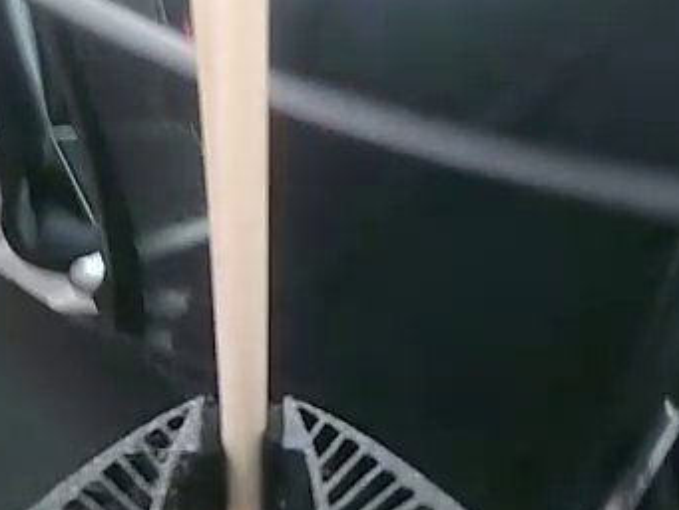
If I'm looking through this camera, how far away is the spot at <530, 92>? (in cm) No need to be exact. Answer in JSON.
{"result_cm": 43}
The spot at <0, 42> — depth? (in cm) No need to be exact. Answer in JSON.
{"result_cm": 76}
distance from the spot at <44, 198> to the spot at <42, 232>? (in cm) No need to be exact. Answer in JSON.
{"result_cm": 4}
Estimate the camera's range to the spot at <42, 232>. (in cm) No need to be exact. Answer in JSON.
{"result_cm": 77}
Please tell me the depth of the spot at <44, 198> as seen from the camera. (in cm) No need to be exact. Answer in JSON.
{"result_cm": 80}
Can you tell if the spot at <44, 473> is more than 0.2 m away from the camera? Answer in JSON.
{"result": true}
